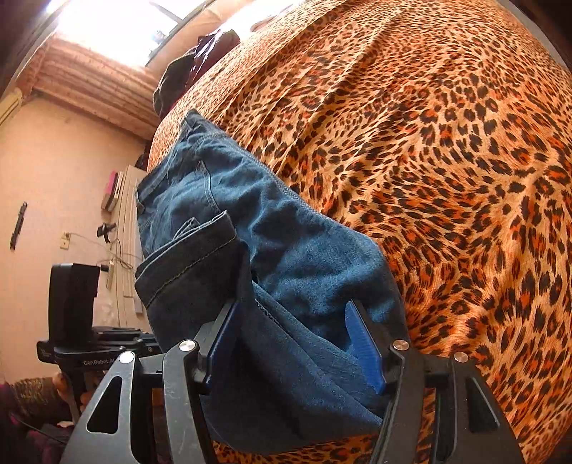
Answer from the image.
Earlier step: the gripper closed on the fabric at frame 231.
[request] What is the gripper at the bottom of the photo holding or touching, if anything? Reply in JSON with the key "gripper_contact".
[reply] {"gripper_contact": "blue denim clothing"}
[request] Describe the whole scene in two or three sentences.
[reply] Blue denim clothing lies partly folded on an orange and black leopard-print cover, with dark gripper fingers with blue tips reaching in from the bottom. Another black device, with a hand near it, is at the lower left. Behind it are a plain pale wall, some wires, a bright window and a brown blind or curtain.
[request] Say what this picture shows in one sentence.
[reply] A robot or hand-held gripper is at a piece of blue denim clothing lying on a leopard-print cover, with another gripper visible at the left.
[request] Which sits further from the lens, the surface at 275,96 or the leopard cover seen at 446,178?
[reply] the surface at 275,96
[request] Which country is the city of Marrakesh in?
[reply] Marrakesh is in Morocco.
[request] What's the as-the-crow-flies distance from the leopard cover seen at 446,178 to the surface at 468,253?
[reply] approximately 5.3 cm
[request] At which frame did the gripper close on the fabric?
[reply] Frame 231
